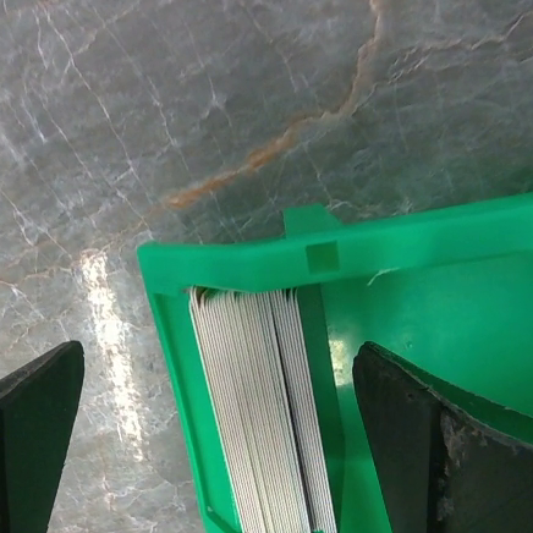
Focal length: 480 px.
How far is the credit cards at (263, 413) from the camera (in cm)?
14.4
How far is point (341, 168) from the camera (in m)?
0.17
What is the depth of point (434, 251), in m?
0.10
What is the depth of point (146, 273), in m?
0.16
